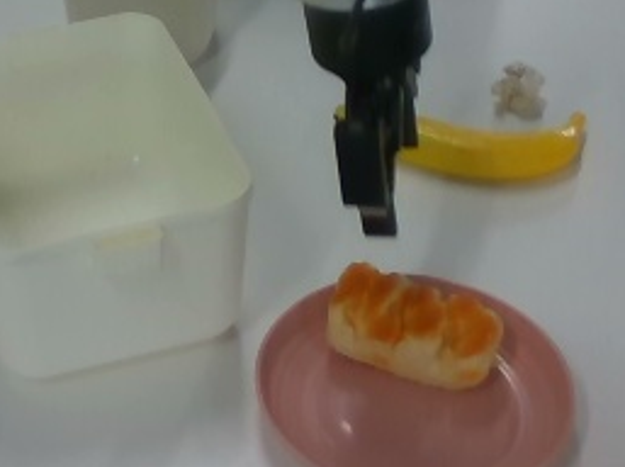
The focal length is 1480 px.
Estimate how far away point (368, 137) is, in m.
0.88
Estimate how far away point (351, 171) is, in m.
0.89
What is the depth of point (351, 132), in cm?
87.9
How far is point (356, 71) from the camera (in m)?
0.89
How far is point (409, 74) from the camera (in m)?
0.93
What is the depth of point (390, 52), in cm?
87.6
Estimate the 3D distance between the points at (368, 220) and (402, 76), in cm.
9.3
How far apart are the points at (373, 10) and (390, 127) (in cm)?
8.5
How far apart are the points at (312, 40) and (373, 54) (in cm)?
4.1
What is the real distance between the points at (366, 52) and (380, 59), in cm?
1.0
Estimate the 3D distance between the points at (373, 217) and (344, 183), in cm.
4.6
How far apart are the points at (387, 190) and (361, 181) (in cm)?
1.7
